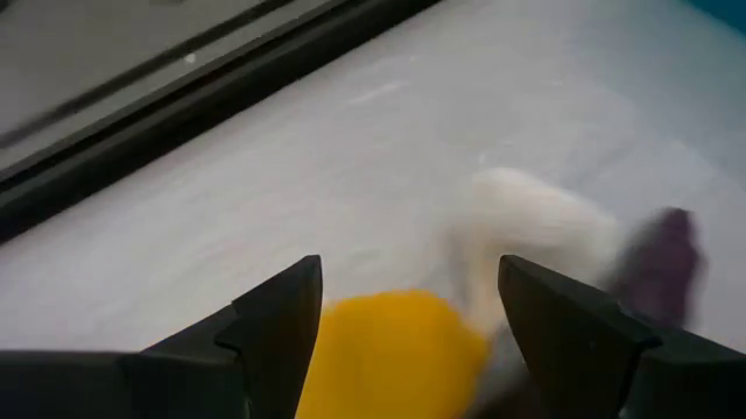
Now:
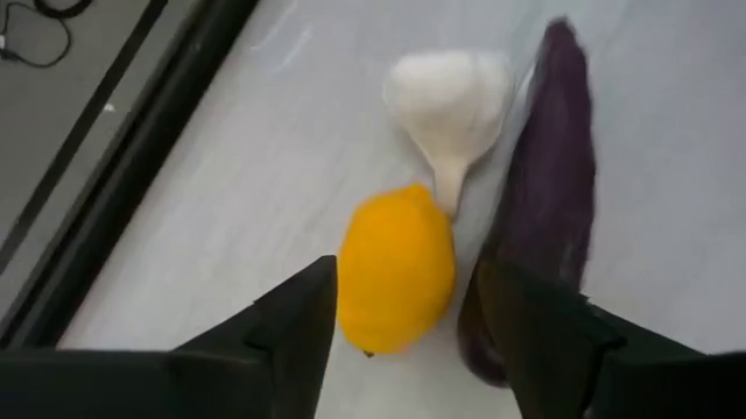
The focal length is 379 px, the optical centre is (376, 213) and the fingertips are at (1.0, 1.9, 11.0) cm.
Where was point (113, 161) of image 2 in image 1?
[141, 112]
